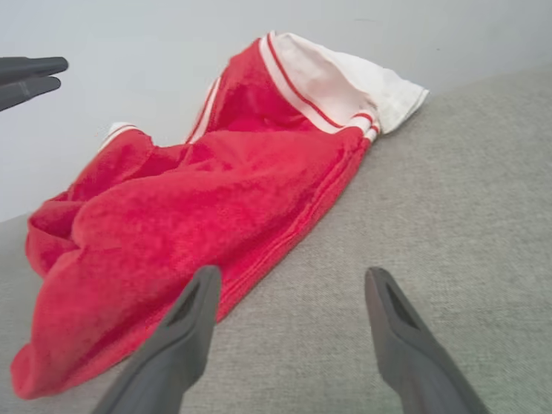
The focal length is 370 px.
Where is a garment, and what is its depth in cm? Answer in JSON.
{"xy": [198, 199], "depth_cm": 21.2}
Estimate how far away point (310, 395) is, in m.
0.162
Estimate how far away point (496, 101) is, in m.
0.268
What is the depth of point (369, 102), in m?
0.280
